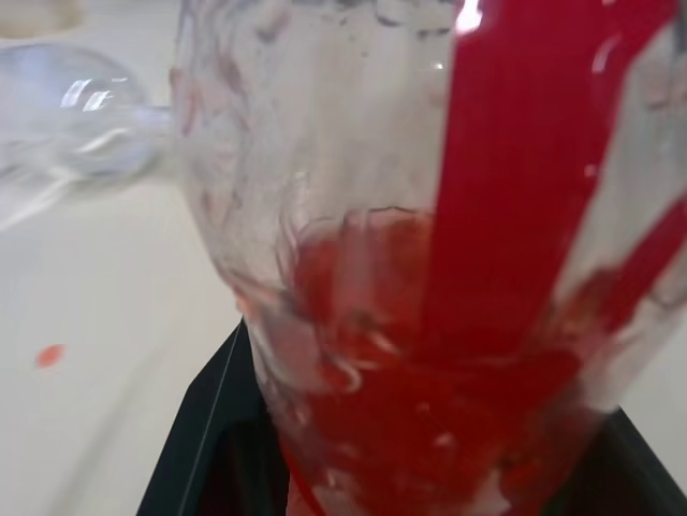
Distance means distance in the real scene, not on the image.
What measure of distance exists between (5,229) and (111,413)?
149 millimetres

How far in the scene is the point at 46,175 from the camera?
0.824 ft

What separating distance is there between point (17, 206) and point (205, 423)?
0.25 meters

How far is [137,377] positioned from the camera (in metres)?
0.15

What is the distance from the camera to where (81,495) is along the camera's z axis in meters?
0.13

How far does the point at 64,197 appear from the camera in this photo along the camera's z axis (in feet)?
0.79

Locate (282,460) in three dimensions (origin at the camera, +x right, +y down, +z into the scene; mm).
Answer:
(-10, 32, 68)

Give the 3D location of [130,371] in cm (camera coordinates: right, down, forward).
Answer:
(-8.0, 4.2, 15.7)

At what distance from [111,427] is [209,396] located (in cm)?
10.3

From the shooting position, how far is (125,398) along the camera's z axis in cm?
14.9

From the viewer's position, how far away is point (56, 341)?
0.17 m

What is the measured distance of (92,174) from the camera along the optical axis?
249 millimetres

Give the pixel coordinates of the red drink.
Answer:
[429,386]

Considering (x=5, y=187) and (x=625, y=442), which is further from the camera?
(x=5, y=187)

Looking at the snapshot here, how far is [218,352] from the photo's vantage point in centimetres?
7.3
